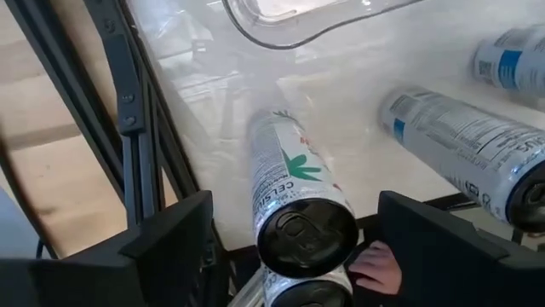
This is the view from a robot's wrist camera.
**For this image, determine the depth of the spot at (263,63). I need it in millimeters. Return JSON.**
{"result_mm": 259}

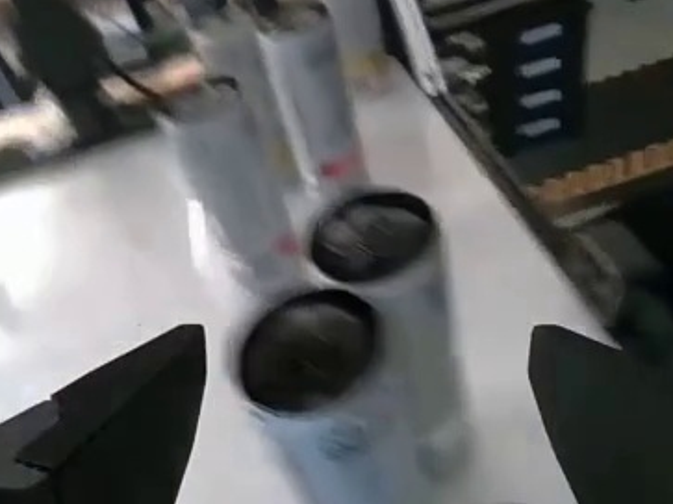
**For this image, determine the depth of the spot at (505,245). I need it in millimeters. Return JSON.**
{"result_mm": 442}

